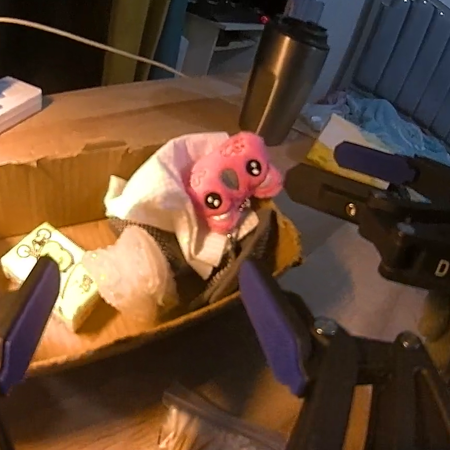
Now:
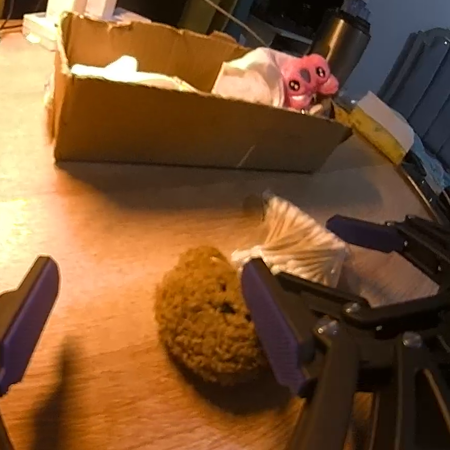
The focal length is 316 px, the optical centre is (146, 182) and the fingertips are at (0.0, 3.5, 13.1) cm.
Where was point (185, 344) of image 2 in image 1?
out of view
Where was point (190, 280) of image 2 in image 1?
out of view
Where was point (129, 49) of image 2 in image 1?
out of view
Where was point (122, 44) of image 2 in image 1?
out of view
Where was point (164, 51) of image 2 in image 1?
[21, 194]
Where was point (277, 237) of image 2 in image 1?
out of view
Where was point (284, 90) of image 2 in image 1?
[196, 214]
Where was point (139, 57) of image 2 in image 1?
out of view
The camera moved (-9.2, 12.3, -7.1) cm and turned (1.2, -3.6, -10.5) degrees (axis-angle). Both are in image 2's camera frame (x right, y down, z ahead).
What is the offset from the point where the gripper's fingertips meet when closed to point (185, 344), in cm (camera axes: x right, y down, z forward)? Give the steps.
Match in image 1: out of view, so can't triangulate
Depth ≈ 11.9 cm
Right of the camera ≈ 1.6 cm
Down from the camera ≈ 6.8 cm
From the fingertips = (right, down, depth) - fingertips = (1.6, 6.8, 11.9) - (0.0, 3.5, 13.1) = (1.6, 3.3, -1.2) cm
If I closed now, would that point be between the fingertips? no
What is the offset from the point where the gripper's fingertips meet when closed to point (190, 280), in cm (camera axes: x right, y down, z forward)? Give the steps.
Match in image 1: out of view, so can't triangulate
Depth ≈ 13.6 cm
Right of the camera ≈ 2.0 cm
Down from the camera ≈ 4.4 cm
From the fingertips = (right, down, depth) - fingertips = (2.0, 4.4, 13.6) - (0.0, 3.5, 13.1) = (2.0, 0.9, 0.5) cm
If I closed now, would that point be between the fingertips? maybe
